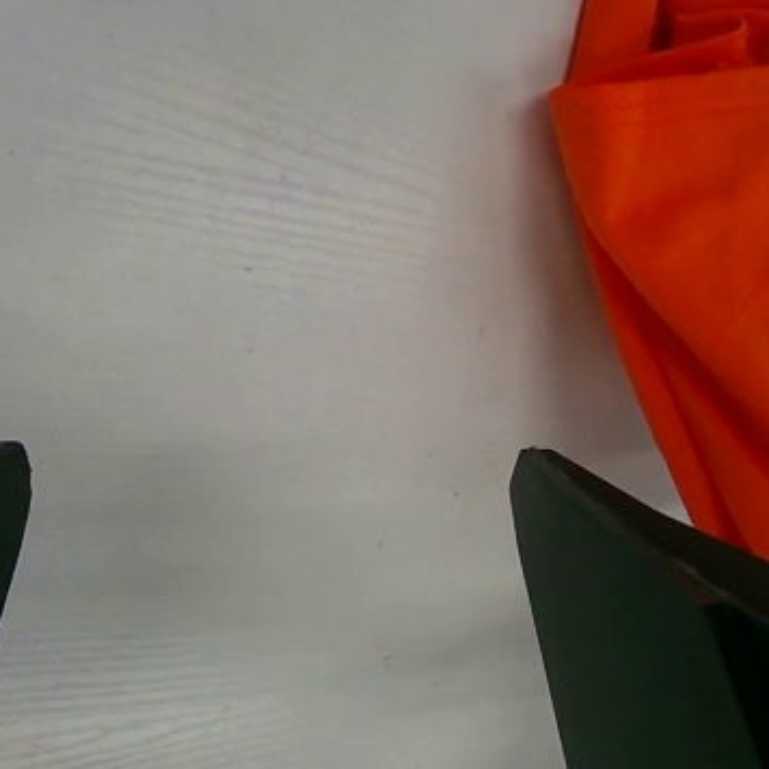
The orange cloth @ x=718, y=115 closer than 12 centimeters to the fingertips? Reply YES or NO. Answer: NO.
